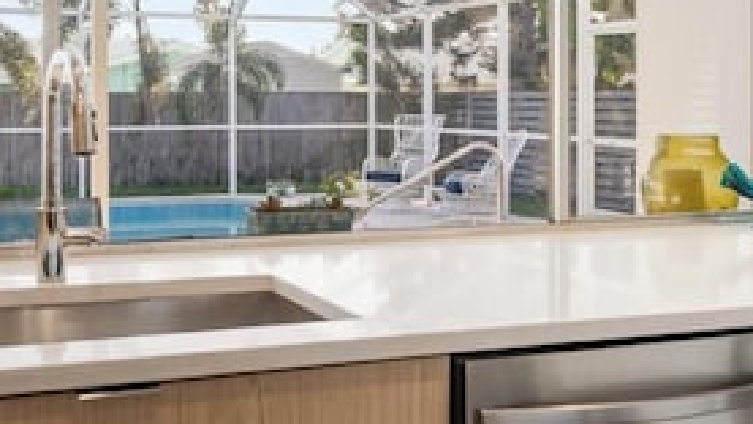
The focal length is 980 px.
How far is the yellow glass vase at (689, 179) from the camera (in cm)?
248.4
